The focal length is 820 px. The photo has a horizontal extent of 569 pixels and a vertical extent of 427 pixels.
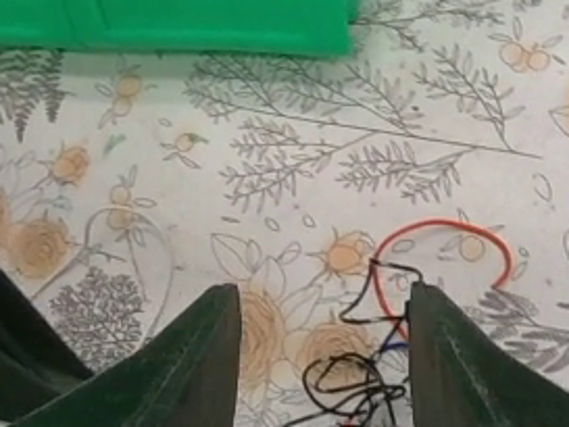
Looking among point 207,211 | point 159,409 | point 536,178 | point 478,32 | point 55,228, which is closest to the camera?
point 159,409

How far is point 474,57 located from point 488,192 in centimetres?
5.5

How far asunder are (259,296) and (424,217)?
7.1 centimetres

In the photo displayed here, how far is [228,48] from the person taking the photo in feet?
1.062

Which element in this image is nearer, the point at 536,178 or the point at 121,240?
the point at 536,178

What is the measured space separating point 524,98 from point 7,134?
0.238 metres

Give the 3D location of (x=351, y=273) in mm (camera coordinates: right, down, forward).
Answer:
(25, 23, 310)

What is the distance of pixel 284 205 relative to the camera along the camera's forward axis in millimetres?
328

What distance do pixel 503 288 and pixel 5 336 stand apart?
0.553 feet

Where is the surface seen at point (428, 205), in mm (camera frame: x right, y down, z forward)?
(54, -3, 305)

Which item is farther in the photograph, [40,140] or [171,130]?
[40,140]

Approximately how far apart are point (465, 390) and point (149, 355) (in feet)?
0.135

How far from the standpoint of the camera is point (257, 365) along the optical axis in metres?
0.315

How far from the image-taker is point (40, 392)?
0.180 metres

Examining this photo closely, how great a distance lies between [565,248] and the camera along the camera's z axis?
282 mm

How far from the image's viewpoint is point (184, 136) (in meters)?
0.354

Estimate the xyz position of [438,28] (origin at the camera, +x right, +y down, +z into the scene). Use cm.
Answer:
(6.1, -7.4, 32.2)

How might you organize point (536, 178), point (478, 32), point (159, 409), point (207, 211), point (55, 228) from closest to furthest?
point (159, 409) < point (536, 178) < point (478, 32) < point (207, 211) < point (55, 228)

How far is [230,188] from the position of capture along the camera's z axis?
33.9 cm

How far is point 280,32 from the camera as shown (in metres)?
0.310

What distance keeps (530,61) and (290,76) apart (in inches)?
3.85

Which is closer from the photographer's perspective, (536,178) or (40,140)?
(536,178)

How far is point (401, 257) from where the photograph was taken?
0.998ft
